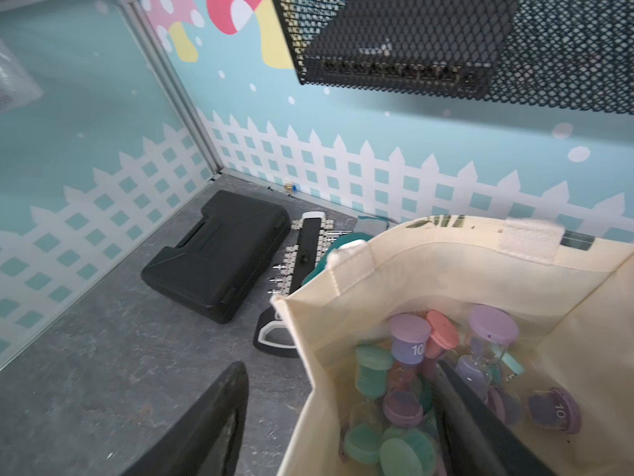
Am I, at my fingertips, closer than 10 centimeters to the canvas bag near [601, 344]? No
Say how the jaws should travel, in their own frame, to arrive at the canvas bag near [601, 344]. 21.8 centimeters to the right, 9.2 centimeters down, 10.0 centimeters forward
